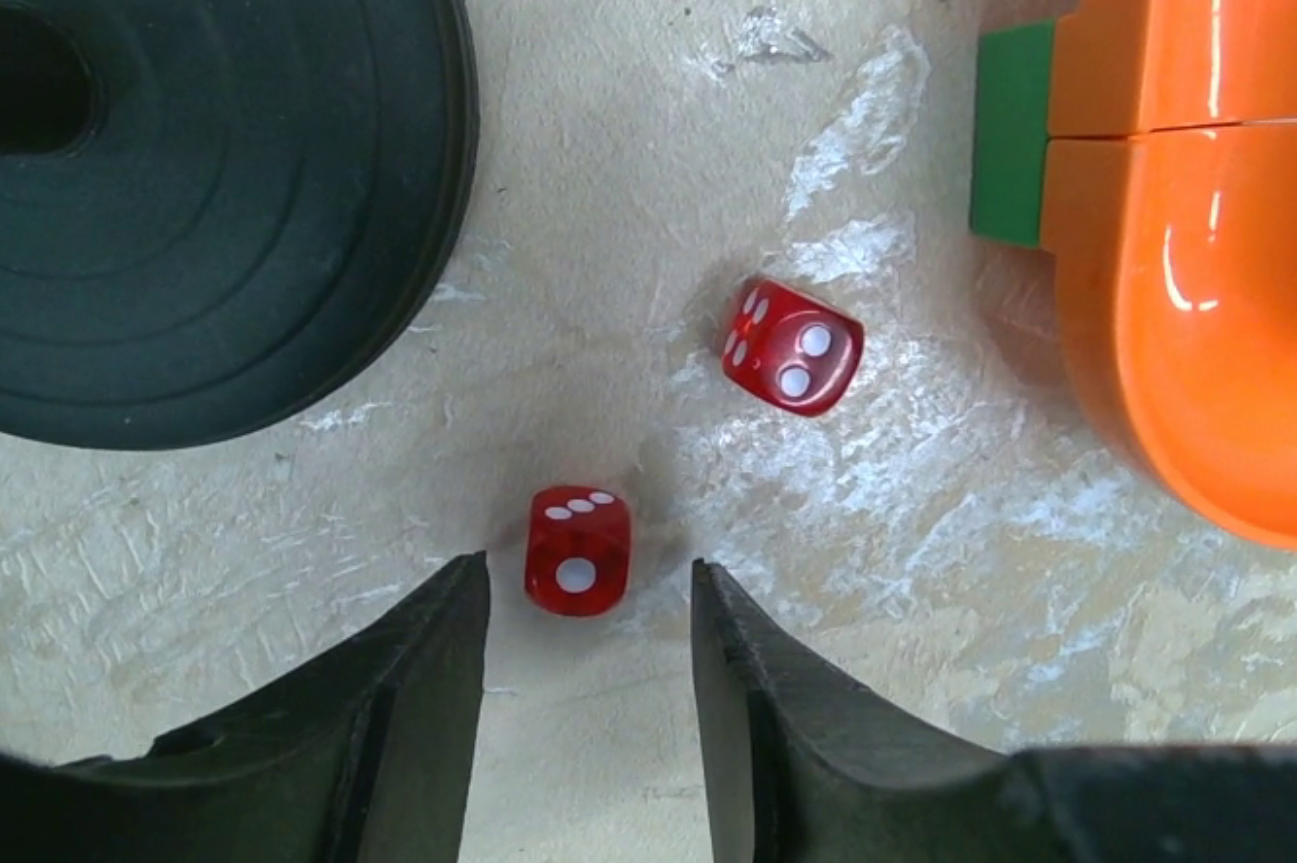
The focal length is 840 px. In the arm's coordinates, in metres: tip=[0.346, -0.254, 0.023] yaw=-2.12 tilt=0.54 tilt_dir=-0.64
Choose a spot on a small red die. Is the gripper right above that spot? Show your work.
Small red die: pixel (576, 572)
Spot straight below the gripper: (588, 575)
Offset right in the image: about -0.002 m
Offset up in the image: about 0.003 m
Image right, in the arm's axes = (cos(yaw), sin(yaw)) = (cos(-2.12), sin(-2.12)) = (-0.522, -0.853)
Image up, in the arm's axes = (-sin(yaw), cos(yaw)) = (0.853, -0.522)
Move = offset right * image right + offset up * image up = -0.002 * (-0.522, -0.853) + 0.003 * (0.853, -0.522) = (0.004, 0.000) m
Target = tip + move = (0.346, -0.254) + (0.004, 0.000) = (0.350, -0.254) m
Length of the move = sqrt(0.004^2 + 0.000^2) = 0.004 m
Lined up (within 0.02 m)? 0.004 < 0.02, so yes
